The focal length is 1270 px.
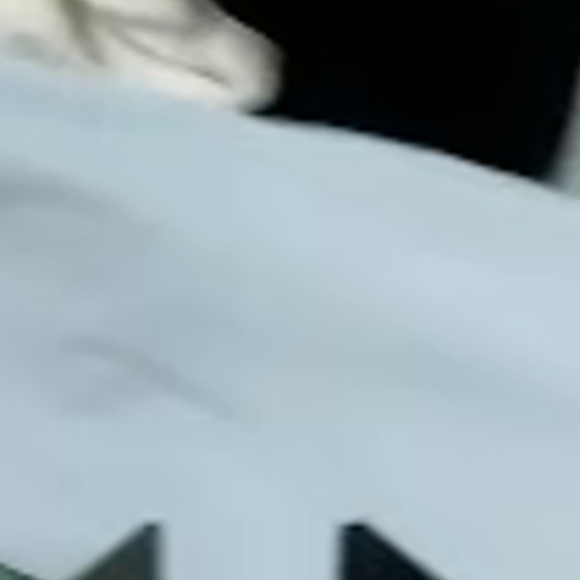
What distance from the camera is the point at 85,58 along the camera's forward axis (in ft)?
1.539

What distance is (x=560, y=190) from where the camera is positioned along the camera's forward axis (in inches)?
18.70

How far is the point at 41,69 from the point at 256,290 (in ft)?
0.366

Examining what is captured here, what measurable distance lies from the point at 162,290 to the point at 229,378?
0.040 meters

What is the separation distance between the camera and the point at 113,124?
0.455 meters

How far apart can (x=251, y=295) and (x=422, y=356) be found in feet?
0.217

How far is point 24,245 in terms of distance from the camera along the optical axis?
46.1cm

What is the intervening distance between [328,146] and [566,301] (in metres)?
0.103

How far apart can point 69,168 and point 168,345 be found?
2.88 inches

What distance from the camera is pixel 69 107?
0.454 m

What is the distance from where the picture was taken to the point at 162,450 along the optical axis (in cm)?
46.0

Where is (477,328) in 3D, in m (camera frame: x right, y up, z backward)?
(0.068, -0.014, -0.462)

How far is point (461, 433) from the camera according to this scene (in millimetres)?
465

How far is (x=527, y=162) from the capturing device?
474 millimetres

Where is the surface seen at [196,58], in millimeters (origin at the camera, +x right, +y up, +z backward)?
(-35, 86, -470)

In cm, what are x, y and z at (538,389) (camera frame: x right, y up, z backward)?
(9.0, -3.6, -46.4)

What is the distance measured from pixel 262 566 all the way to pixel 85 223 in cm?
14.0

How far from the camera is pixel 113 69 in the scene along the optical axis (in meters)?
0.469
